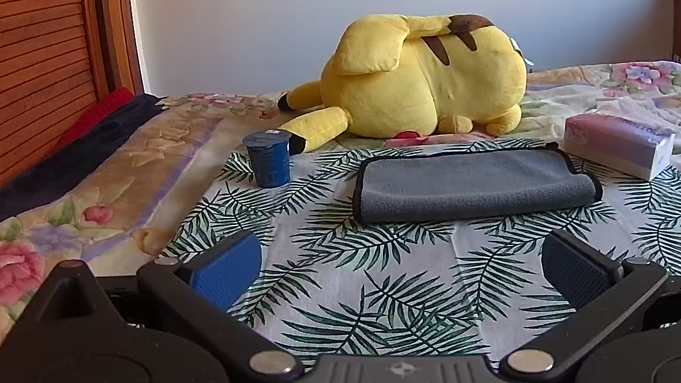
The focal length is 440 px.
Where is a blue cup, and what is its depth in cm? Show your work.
Location: (266, 159)
Opposite edges: (267, 131), (267, 188)
Apparent size = 188 - 131 = 57 px
Physical size ≈ 7.8 cm
Depth = focal length × physical size / apparent size = 440 × 7.8 / 57 = 60.2 cm
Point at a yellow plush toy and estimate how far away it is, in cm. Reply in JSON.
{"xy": [424, 90], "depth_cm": 77.9}
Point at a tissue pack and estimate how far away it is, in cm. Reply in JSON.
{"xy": [617, 146], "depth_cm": 56.7}
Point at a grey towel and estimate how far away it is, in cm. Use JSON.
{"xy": [473, 186], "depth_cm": 53.6}
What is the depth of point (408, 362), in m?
0.061
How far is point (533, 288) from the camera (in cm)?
36.5
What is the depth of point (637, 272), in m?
0.085
